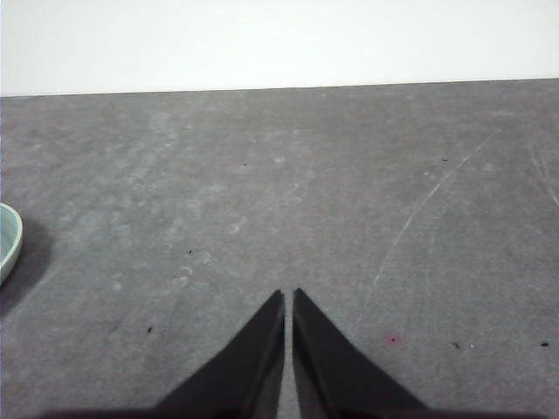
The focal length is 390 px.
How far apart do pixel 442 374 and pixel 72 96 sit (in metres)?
0.738

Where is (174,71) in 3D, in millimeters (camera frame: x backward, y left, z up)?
(-684, 194, 238)

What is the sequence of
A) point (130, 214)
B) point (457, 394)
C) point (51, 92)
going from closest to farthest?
point (457, 394) → point (130, 214) → point (51, 92)

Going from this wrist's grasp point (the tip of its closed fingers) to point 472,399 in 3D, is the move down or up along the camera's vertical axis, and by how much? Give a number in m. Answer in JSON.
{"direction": "down", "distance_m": 0.073}

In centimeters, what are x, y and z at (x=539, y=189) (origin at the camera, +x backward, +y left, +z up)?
(-38.3, -24.4, 1.8)

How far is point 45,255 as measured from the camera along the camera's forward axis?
0.331 metres

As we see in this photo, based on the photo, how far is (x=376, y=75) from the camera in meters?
0.671

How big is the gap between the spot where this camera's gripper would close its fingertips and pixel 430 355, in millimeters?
153

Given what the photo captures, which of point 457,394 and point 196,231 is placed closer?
point 457,394

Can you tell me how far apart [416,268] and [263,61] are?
49.1 cm

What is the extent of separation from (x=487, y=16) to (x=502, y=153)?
11.51 inches

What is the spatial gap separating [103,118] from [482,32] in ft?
1.993

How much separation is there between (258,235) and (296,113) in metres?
0.301

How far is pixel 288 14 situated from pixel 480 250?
486mm

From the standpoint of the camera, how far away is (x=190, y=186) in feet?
1.377

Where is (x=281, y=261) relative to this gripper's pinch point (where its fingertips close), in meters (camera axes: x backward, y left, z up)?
(-0.189, 0.005, -0.013)

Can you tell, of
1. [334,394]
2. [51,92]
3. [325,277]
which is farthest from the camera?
[51,92]

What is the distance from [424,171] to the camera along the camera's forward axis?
1.390ft

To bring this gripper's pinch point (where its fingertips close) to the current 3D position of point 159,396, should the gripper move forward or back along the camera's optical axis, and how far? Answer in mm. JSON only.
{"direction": "forward", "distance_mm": 96}

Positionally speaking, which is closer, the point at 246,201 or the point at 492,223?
the point at 492,223

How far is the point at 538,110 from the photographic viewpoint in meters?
0.550

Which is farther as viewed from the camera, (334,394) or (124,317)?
(124,317)

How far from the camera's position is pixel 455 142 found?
0.478 meters

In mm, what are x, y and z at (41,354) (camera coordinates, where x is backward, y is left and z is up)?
(-248, 154, -92)

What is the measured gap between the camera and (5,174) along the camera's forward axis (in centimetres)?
46.6

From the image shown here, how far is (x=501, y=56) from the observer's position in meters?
0.643

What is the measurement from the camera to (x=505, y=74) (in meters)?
0.659
